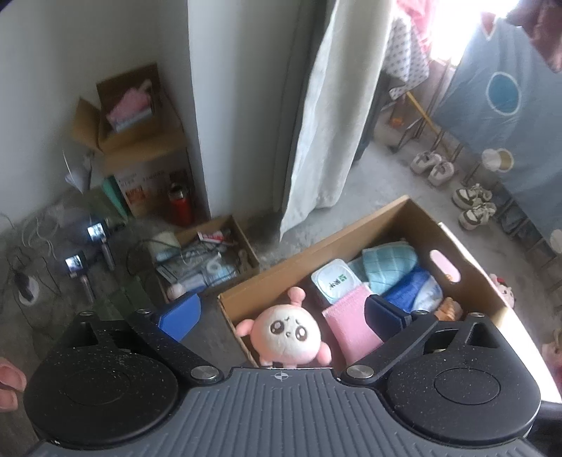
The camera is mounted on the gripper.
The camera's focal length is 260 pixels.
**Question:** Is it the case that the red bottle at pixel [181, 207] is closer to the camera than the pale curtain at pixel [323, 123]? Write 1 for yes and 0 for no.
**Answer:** 0

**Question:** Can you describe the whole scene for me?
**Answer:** A black gripper reaches over an open cardboard box that holds a pink plush toy and several soft, colourful items. Around it on a grey floor are other boxes, cables and pairs of shoes. Pale curtains and hanging fabrics are in the background.

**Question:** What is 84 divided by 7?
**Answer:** It is 12

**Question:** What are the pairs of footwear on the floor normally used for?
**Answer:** They are worn on the feet to protect them while walking.

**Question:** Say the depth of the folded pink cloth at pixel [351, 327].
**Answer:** 342 millimeters

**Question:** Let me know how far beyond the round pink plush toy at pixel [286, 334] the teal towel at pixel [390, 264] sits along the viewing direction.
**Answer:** 108 millimeters

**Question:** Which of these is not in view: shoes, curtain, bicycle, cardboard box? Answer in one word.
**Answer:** Bicycle

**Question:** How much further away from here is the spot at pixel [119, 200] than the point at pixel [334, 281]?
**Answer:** 495 millimeters

